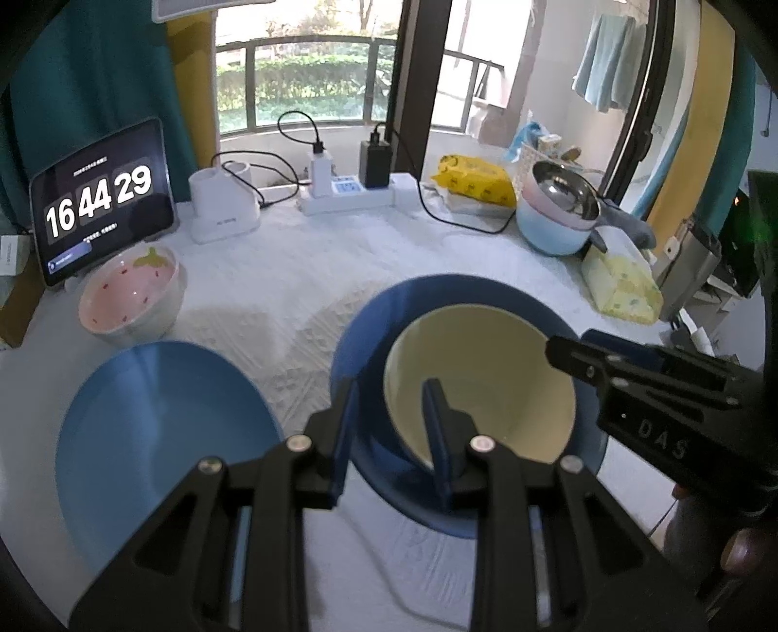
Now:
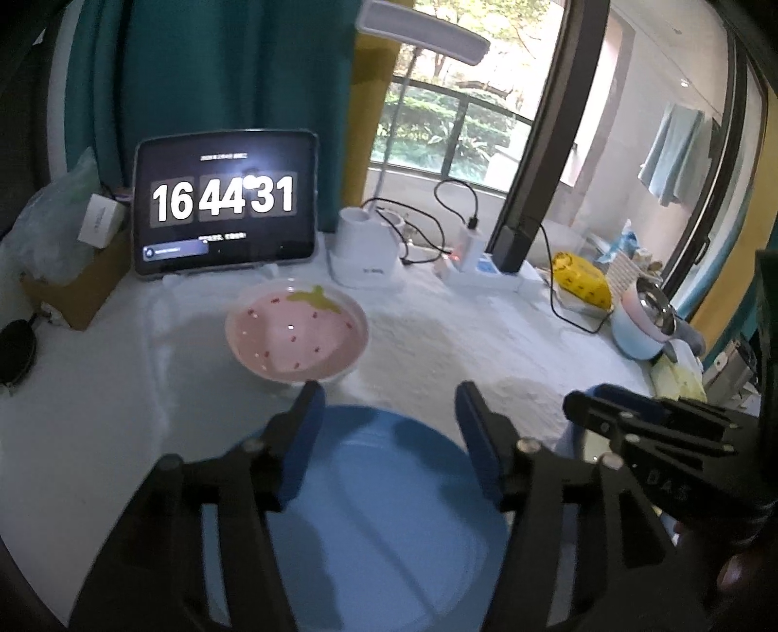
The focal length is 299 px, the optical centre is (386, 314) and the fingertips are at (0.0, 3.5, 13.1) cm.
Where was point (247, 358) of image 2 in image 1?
[97, 324]
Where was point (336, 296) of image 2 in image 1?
[163, 251]
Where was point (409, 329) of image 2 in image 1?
[251, 265]
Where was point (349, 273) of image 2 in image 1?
[203, 229]
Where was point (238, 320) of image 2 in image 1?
[95, 296]
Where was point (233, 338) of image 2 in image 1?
[86, 312]
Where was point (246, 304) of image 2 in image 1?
[101, 281]
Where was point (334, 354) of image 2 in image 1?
[157, 301]
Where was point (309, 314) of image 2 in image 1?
[153, 274]
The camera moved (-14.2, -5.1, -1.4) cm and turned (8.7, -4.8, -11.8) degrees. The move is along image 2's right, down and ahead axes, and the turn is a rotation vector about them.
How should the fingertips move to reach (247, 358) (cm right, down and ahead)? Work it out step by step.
Same point in image 1: (97, 324)
Lens distortion: too large to triangulate
Depth by eye ≈ 21.9 cm
Right of the camera ≈ -11.1 cm
Down from the camera ≈ 3.6 cm
Offset = (right, down, depth) - fingertips = (-11.1, 3.6, 21.9) - (0.0, 3.5, 13.1) = (-11.1, 0.1, 8.8) cm
Between the fingers? no
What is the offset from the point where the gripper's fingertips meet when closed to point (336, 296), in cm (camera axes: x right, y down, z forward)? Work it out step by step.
Same point in image 1: (163, 251)
Lens distortion: too large to triangulate
Depth by eye ≈ 27.4 cm
Right of the camera = (x - centre x) × depth / focal length = (336 - 386) × 27.4 / 299 = -4.6 cm
Down from the camera = (y - centre y) × depth / focal length = (296 - 314) × 27.4 / 299 = -1.6 cm
Offset = (right, down, depth) - fingertips = (-4.6, -1.6, 27.4) - (0.0, 3.5, 13.1) = (-4.6, -5.1, 14.3) cm
Between the fingers? no
